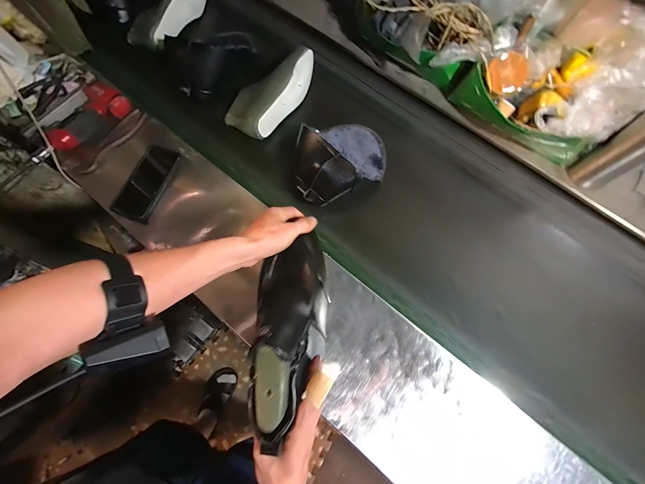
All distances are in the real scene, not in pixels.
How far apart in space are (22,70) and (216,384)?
1.209 m

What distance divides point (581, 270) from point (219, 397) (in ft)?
4.237

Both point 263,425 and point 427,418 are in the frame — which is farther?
point 427,418

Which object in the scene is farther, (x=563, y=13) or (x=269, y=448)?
(x=563, y=13)

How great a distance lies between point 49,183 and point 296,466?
1.224 meters

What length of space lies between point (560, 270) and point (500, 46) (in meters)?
0.545

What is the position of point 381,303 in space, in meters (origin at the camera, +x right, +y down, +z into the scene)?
(0.111, 0.116, 0.552)

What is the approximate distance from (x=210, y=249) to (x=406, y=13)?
66.3cm

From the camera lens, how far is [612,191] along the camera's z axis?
0.655 meters

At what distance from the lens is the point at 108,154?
0.660m

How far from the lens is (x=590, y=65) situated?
598mm

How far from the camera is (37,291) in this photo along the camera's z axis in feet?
0.765

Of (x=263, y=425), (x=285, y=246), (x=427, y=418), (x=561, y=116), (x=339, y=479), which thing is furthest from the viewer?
(x=339, y=479)

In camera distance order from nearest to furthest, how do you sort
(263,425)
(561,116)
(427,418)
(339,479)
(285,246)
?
(263,425)
(285,246)
(427,418)
(561,116)
(339,479)

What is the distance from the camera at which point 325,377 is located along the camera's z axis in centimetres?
37.1

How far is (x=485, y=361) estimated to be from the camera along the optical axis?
56.6 centimetres

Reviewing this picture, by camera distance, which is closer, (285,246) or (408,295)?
(285,246)

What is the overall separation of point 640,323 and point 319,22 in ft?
3.758

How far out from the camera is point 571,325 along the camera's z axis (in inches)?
28.43

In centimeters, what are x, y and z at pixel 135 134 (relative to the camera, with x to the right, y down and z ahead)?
(-44.4, -25.5, 69.2)

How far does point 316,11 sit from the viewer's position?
2.783ft

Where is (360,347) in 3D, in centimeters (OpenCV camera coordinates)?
(7.1, 19.4, 53.8)

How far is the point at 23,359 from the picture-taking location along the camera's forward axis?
21.8cm
